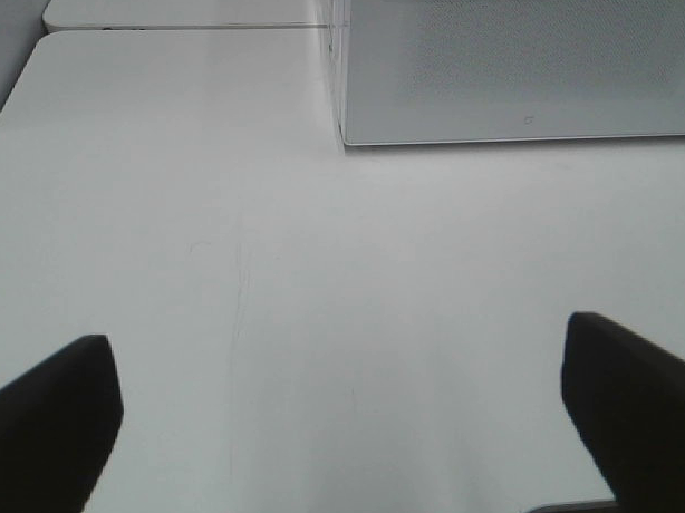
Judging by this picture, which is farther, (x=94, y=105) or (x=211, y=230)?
(x=94, y=105)

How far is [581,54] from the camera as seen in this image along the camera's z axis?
459 mm

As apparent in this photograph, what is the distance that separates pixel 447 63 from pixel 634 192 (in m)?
0.210

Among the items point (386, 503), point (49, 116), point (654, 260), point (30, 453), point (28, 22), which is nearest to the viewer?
point (30, 453)

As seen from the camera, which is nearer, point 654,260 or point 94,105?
point 654,260

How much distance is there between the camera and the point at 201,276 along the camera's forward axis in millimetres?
438

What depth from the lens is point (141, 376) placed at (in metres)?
0.384

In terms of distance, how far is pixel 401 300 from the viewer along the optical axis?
0.426 meters

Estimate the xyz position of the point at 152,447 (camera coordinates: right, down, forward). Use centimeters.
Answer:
(-11.9, 11.9, 35.4)

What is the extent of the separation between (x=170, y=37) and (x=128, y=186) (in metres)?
0.259

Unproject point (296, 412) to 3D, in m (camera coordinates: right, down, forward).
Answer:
(-0.030, 0.102, 0.370)

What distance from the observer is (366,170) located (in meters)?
0.517

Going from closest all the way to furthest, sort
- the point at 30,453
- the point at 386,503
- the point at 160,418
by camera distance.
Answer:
1. the point at 30,453
2. the point at 386,503
3. the point at 160,418

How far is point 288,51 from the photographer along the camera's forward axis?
64.4 centimetres

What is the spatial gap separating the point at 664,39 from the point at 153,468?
50.4cm

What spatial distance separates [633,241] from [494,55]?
195mm

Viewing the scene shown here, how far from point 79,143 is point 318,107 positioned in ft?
0.784

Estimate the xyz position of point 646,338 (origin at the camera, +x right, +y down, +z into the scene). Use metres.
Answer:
(0.221, 0.059, 0.408)

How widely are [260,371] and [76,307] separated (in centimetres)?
15.1

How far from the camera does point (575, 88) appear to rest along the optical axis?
19.14 inches

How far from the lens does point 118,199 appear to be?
1.606 feet

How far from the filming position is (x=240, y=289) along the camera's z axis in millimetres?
431

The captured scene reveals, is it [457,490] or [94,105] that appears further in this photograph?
[94,105]
